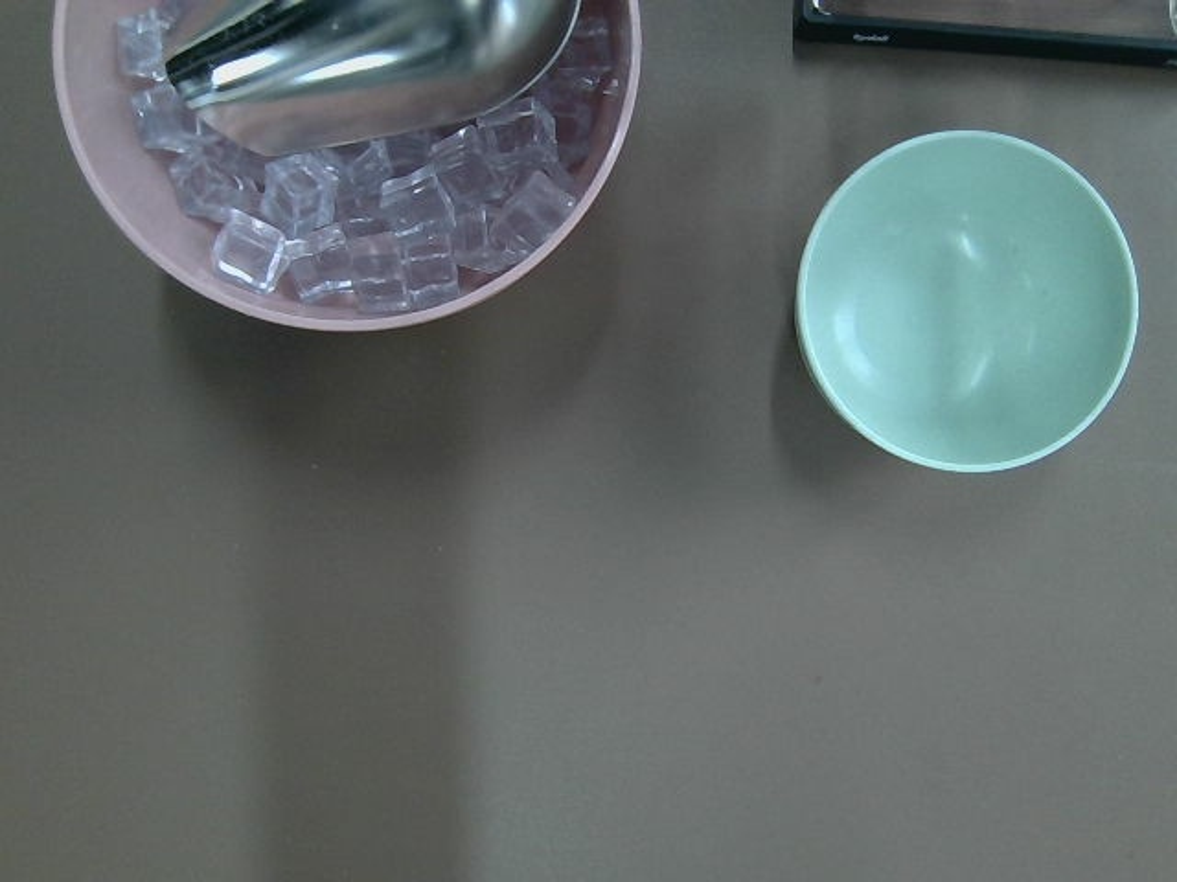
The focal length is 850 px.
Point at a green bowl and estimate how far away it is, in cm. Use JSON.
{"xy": [966, 304], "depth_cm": 37.9}
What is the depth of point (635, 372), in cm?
38.2
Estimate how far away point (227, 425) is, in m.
0.376
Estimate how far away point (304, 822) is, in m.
0.371
